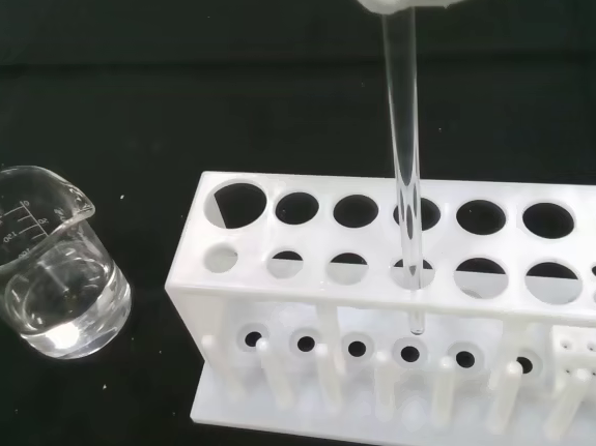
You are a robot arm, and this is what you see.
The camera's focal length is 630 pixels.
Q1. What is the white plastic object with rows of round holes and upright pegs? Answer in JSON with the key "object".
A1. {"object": "test tube rack"}

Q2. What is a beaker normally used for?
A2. Holding, mixing and pouring liquids

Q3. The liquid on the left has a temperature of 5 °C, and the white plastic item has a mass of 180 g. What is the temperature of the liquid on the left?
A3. 5 °C

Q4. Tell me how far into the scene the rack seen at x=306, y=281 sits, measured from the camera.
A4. 28.0 cm

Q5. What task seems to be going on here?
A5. Handling a glass tube at a rack

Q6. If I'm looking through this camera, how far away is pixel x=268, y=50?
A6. 52.5 cm

